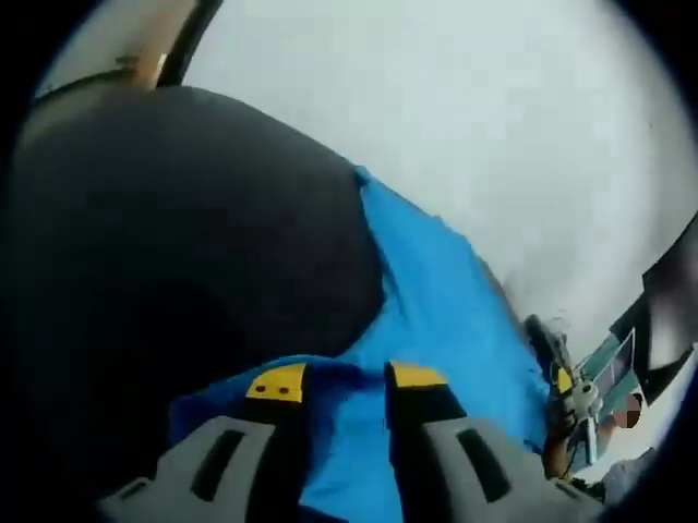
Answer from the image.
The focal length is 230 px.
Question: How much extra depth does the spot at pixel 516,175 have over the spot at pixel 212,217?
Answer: The spot at pixel 516,175 sits 412 mm further back.

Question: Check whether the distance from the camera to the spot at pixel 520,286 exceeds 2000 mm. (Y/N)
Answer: N

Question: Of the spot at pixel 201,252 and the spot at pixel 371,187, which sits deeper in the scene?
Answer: The spot at pixel 371,187, I'd say.

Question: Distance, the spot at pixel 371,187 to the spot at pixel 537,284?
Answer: Somewhere around 1077 mm.

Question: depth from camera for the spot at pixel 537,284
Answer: Somewhere near 924 mm.

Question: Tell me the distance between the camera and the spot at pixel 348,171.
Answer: Its depth is about 481 mm.

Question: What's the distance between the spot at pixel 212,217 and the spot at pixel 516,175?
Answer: Best guess: 805 mm.

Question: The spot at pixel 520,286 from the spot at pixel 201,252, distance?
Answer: About 1226 mm apart.

